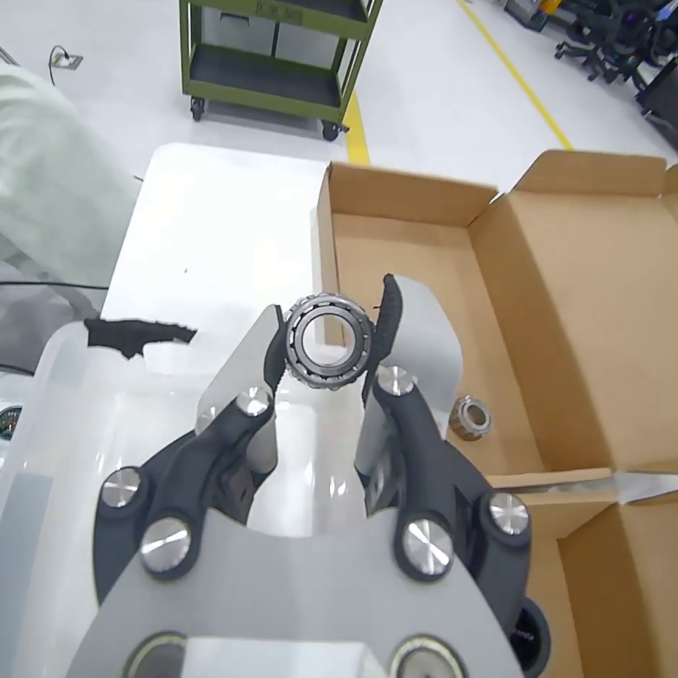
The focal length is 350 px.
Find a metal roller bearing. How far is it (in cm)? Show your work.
Position in the image: (348, 369)
Opposite edges: (329, 294), (329, 389)
Size in pixels = 389 − 294 = 95 px
Real size ≈ 3.4 cm
Distance from the camera = focal length × real size / size in pixels = 350 × 3.4 / 95 = 12.5 cm
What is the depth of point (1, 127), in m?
0.414
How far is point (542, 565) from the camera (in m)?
0.270
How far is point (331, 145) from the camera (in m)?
1.499
